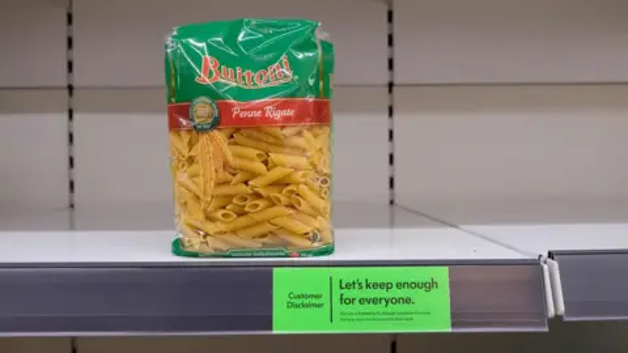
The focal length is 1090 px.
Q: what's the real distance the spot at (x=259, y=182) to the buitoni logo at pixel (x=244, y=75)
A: approx. 4 inches
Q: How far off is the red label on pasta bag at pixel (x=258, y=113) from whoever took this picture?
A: approx. 41 inches
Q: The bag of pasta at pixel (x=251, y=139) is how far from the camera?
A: approx. 41 inches
